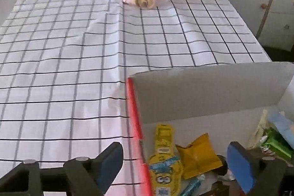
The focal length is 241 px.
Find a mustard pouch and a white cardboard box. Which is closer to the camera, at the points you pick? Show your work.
Mustard pouch: at (198, 157), depth ≈ 32.2 cm
White cardboard box: at (209, 93), depth ≈ 36.0 cm
Depths: 32.2 < 36.0
Answer: mustard pouch
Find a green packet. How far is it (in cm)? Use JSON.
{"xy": [274, 145], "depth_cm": 30.0}
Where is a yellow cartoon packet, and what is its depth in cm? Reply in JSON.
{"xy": [163, 173], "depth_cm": 31.4}
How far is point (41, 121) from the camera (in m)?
0.352
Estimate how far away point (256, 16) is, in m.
0.968
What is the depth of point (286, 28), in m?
1.046
